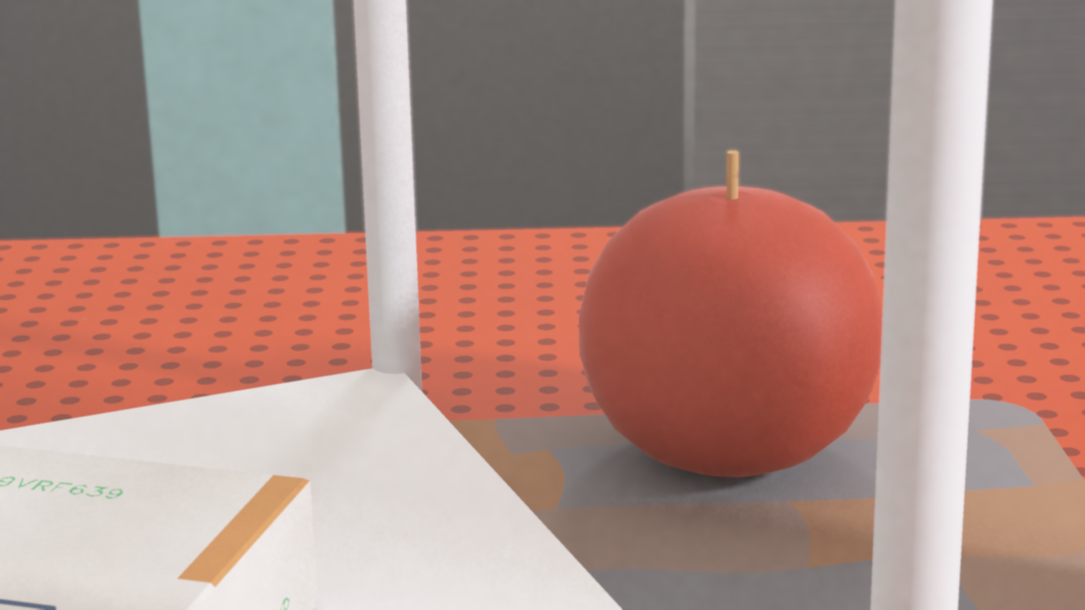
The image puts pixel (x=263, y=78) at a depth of two thousand three hundred seventy-two millimetres.
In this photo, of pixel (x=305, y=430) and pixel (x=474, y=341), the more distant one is pixel (x=474, y=341).
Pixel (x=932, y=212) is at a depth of two hundred sixty-four millimetres.
